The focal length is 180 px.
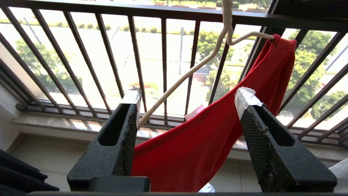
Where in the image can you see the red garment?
[206,141]

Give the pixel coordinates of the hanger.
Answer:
(187,73)

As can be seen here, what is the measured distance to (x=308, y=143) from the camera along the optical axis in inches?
44.20
